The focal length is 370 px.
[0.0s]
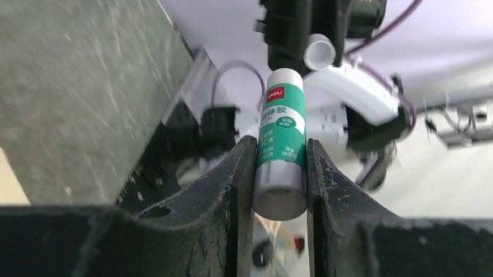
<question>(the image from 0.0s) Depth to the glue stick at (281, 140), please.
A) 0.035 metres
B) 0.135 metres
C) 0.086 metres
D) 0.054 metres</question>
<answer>B</answer>
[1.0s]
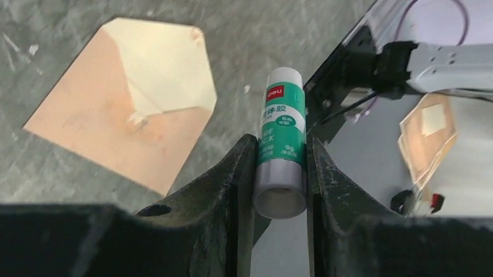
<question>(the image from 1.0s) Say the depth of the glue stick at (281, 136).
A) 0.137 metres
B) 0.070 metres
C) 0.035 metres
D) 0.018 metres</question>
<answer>A</answer>
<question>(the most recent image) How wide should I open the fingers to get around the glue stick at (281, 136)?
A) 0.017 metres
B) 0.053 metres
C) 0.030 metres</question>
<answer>A</answer>
